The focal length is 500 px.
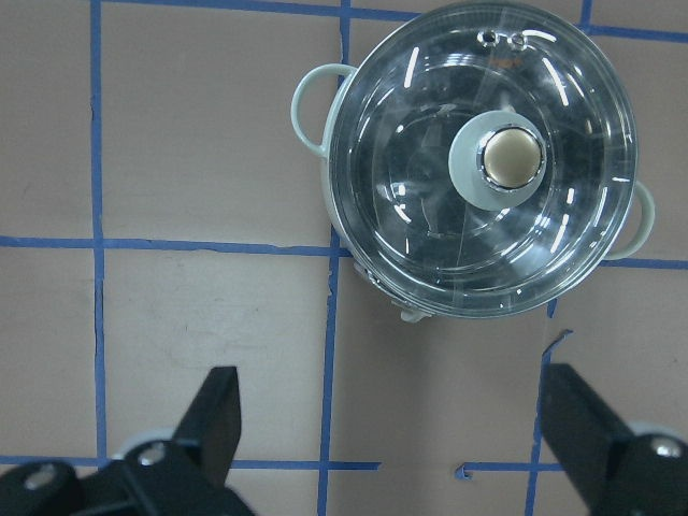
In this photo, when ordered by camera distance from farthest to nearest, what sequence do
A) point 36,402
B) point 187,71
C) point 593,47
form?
point 36,402 → point 187,71 → point 593,47

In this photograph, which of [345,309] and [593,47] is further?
[345,309]

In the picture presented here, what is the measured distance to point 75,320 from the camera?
0.518 metres

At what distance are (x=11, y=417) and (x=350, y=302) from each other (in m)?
0.378

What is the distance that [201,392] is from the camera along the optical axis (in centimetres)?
12.6

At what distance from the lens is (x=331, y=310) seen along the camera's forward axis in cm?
53.4

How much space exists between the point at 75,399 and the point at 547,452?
0.521 m

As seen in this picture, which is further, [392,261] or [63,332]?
[63,332]

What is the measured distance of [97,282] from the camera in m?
0.513

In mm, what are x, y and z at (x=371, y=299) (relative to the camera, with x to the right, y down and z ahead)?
(20, 46, 535)

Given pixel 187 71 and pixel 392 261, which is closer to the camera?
pixel 392 261

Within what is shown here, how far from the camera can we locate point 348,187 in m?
0.392

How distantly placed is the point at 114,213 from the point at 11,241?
10.7 centimetres

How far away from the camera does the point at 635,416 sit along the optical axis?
0.573 m

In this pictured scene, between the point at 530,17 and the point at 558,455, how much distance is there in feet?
1.128

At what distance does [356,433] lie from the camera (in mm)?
554

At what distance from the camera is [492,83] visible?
0.420 m

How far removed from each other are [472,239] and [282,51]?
0.260 metres

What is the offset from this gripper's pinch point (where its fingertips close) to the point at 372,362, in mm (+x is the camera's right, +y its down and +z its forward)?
(10, 77, 385)

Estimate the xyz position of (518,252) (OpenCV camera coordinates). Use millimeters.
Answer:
(151, -4, 458)

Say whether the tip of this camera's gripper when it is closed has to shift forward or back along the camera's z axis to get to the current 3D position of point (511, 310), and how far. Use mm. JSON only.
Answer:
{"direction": "forward", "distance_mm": 236}

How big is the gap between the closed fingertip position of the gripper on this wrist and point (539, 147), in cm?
22.6

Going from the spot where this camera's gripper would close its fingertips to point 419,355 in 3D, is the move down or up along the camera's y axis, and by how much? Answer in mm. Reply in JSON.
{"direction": "down", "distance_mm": 69}

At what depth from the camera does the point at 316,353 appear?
0.539 meters

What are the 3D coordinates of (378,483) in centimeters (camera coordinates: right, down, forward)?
(2.9, 25.5, 56.4)

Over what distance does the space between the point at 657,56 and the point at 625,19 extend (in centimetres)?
5.1

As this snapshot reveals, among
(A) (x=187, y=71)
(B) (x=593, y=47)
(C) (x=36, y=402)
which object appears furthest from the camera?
(C) (x=36, y=402)
